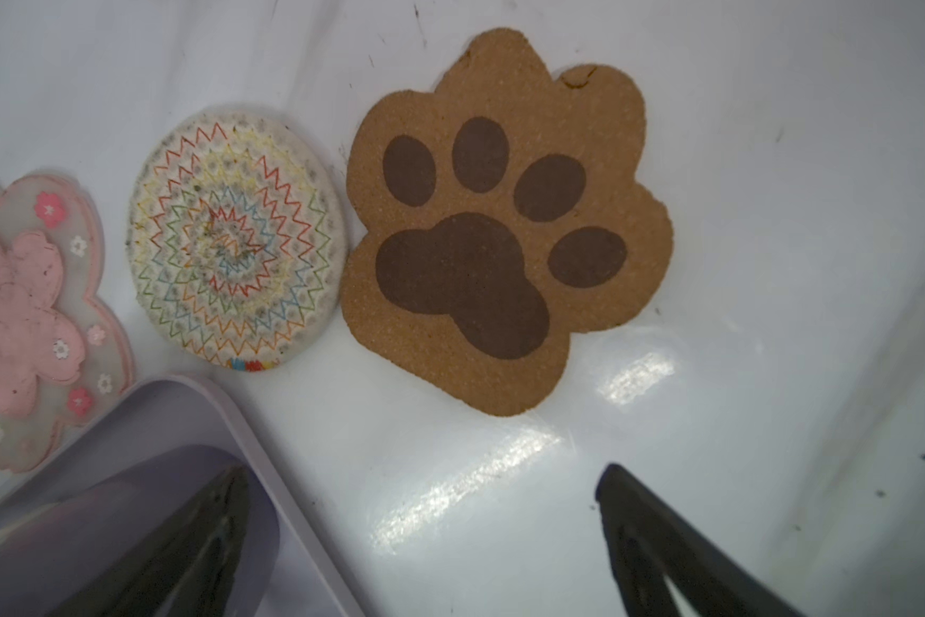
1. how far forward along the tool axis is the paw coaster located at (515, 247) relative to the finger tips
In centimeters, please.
6.3 centimeters.
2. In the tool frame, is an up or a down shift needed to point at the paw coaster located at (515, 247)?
Up.
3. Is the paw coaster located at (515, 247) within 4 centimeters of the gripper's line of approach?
No.
